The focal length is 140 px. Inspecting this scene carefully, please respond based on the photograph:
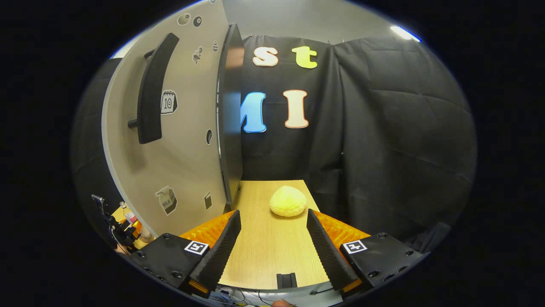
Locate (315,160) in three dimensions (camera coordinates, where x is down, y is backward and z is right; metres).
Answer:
(0.024, -0.824, 0.267)

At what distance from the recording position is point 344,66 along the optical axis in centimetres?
61.2

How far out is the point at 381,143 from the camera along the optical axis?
54.5 centimetres

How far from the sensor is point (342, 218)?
0.74 metres

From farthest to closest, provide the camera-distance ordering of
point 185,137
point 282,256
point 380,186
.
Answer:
1. point 380,186
2. point 282,256
3. point 185,137

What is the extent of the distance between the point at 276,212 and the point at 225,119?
0.45 m

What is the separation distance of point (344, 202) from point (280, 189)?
0.47m

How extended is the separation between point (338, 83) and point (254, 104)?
0.56m

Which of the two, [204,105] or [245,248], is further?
[245,248]

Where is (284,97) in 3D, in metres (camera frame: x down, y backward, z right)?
(-0.399, -0.739, 0.069)

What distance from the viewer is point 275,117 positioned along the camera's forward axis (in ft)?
2.50

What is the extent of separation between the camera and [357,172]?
2.243ft

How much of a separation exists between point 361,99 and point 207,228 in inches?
34.25

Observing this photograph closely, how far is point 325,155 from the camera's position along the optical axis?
799mm

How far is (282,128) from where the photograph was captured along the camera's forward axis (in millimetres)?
781

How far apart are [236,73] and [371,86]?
70.2cm

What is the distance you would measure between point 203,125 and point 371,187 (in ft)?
2.73

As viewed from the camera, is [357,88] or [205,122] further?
[357,88]

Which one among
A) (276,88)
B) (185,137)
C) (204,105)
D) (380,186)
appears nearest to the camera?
(185,137)

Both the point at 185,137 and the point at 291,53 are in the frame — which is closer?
the point at 185,137

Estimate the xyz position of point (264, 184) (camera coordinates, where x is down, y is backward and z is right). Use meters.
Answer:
(0.188, -0.802, -0.051)

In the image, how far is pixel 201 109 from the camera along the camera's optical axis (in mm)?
244

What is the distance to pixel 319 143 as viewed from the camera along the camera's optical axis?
2.612 ft
